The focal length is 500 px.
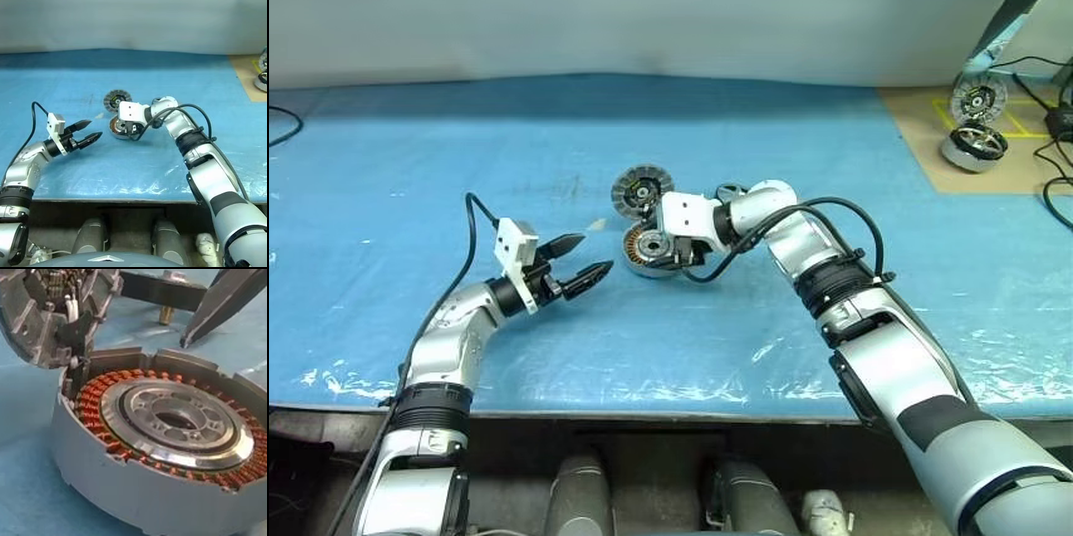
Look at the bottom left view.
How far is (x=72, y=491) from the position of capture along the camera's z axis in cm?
17.7

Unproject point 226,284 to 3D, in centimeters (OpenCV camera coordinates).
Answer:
(3.2, -4.0, 17.5)

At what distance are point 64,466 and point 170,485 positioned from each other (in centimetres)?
4.0

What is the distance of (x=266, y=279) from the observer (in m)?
0.185

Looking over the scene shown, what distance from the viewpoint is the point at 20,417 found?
0.679 ft

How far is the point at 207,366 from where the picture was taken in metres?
0.217

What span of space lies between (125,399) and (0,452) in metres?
0.052

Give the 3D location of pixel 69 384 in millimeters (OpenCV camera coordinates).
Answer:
(-24, -6, 184)

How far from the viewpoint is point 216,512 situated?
0.504ft

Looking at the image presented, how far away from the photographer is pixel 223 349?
0.327 meters

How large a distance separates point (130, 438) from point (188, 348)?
0.160 metres

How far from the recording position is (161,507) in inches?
5.96

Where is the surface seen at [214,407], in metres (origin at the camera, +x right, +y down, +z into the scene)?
(0.032, 0.002, 0.196)

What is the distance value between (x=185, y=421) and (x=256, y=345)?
0.179 m

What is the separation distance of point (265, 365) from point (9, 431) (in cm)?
18.7

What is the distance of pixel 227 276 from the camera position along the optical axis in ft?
0.581

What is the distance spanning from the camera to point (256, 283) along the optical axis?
17.9 centimetres

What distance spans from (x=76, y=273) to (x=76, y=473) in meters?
0.074
